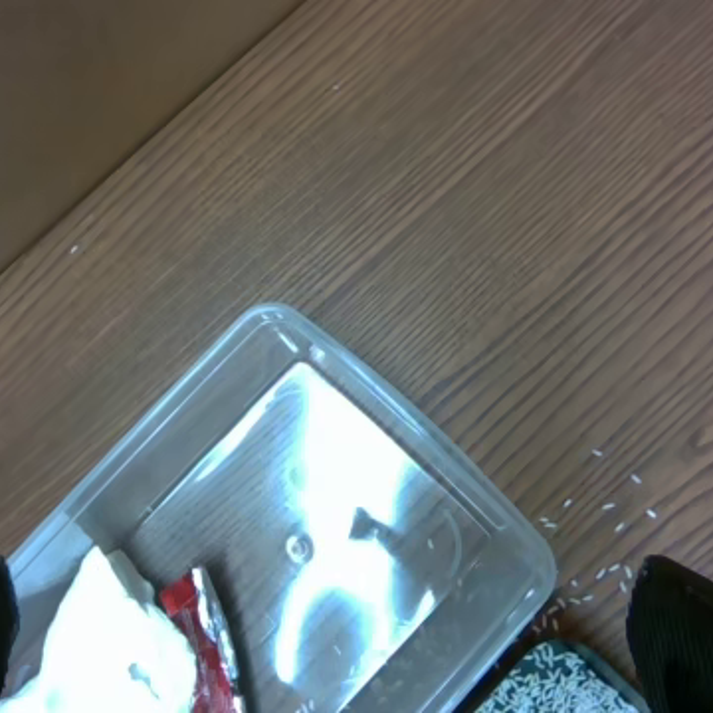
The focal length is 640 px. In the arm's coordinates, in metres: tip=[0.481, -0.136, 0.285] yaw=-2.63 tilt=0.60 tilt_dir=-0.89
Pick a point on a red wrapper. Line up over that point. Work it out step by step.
Red wrapper: at (191, 603)
Going straight down, the gripper lands at: (375, 494)
Gap right in the picture ≈ -0.102 m
Gap up in the picture ≈ -0.059 m
Picture right, in the arm's axes = (cos(yaw), sin(yaw)) = (cos(-2.63), sin(-2.63)) = (-0.872, -0.490)
Picture up, in the arm's axes = (-sin(yaw), cos(yaw)) = (0.490, -0.872)
Move = gap right × picture right + gap up × picture up = -0.102 × (-0.872, -0.490) + (-0.059) × (0.490, -0.872) = (0.060, 0.101) m
Target = tip + move = (0.481, -0.136) + (0.060, 0.101) = (0.541, -0.035) m
Length of the move = √(0.060² + 0.101²) = 0.117 m
Lined up before moving (within 0.02 m)? 0.117 ≥ 0.02, so no
